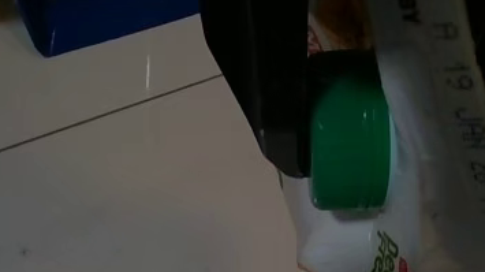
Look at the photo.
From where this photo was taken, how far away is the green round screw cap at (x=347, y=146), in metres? Depth: 0.081 metres.
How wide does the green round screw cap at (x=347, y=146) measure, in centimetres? Just about 1.2 centimetres.
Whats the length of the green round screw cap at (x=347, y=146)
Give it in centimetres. around 2.0 centimetres
